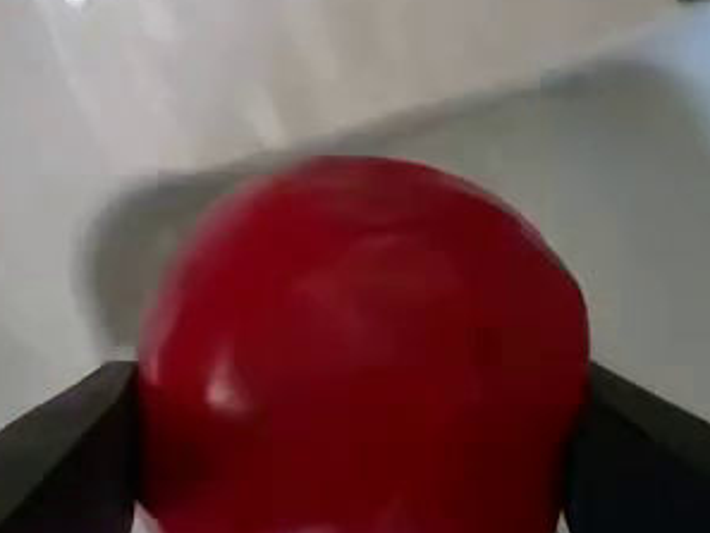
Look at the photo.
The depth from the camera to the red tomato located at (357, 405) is 86 millimetres.
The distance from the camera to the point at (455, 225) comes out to 95 millimetres.
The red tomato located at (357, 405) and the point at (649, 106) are 238 millimetres apart.
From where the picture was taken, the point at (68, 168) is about 250 millimetres away.
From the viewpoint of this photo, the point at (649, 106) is 288 millimetres away.
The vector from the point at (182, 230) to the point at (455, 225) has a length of 177 millimetres.
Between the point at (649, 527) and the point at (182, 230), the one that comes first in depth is the point at (649, 527).
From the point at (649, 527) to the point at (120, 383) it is 62 millimetres.
